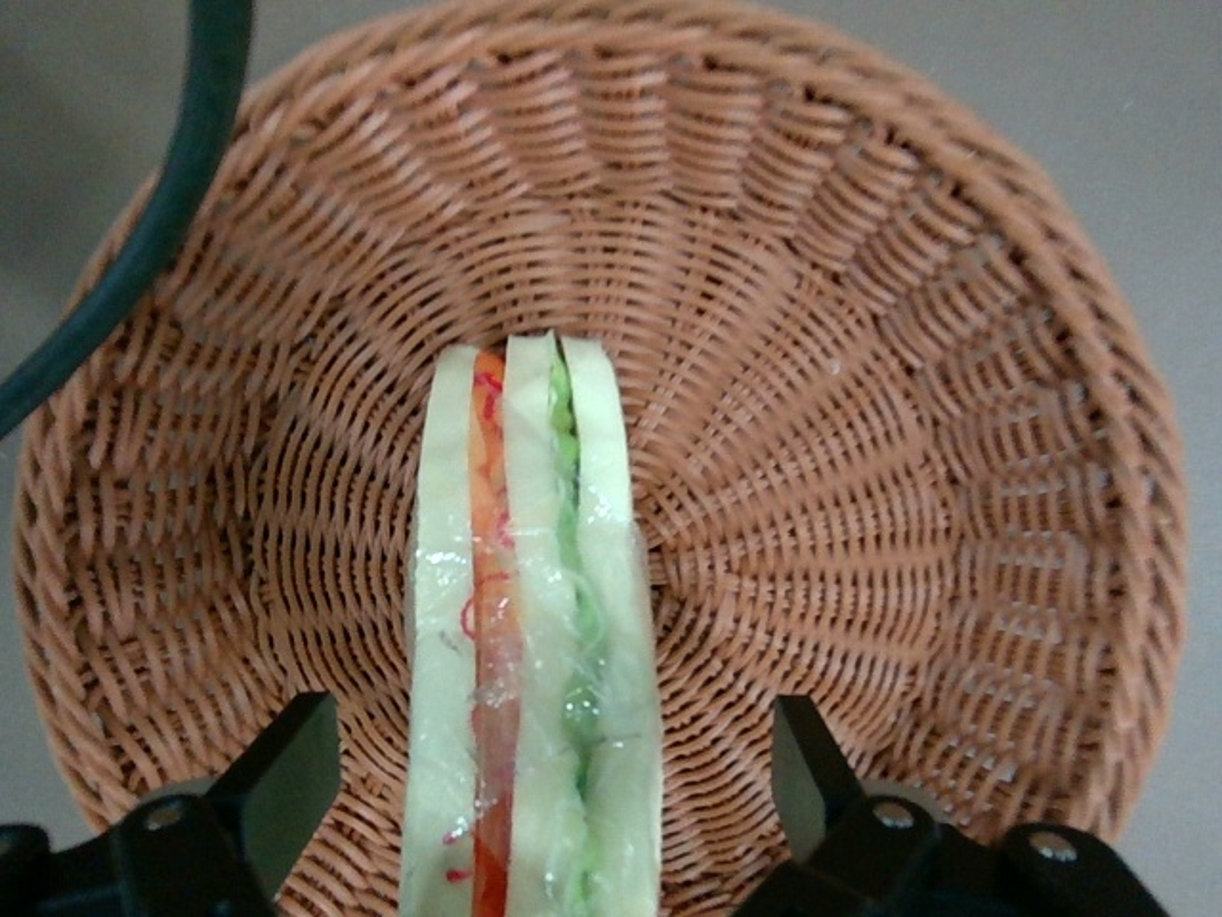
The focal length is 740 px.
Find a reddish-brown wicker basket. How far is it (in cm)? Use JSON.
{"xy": [917, 459], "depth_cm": 21.9}
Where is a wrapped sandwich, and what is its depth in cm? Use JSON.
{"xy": [529, 650], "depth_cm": 14.8}
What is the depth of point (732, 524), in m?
0.219
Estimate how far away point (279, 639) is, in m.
0.234
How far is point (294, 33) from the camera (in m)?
0.219
